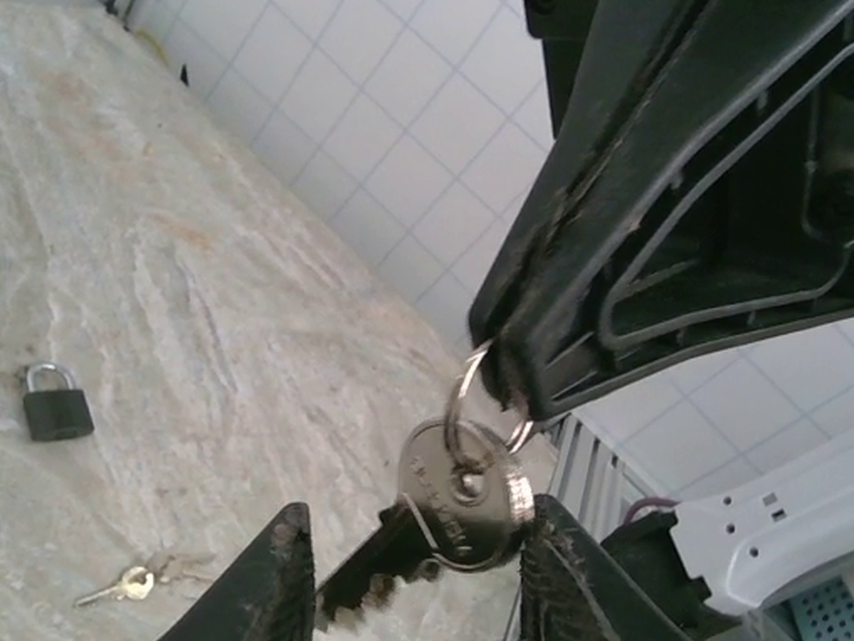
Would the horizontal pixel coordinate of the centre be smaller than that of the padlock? No.
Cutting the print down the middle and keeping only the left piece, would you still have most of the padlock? Yes.
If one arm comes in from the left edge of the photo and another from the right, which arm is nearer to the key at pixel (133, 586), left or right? Left.
